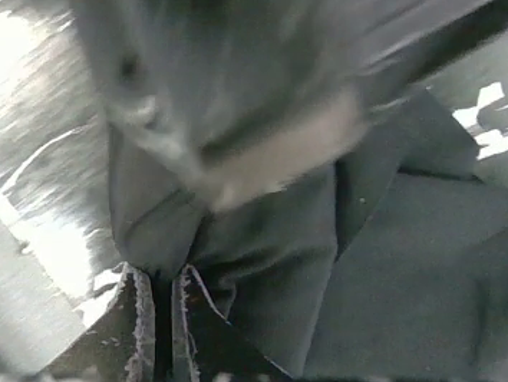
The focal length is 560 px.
(1) So how far away from us is the black fabric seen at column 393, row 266 in this picture?
Solution: The range from the camera to the black fabric is 15.3 centimetres.
(2) Relative to the hand, does the black fabric fall on the left or right?
Solution: The black fabric is positioned to the gripper's right.
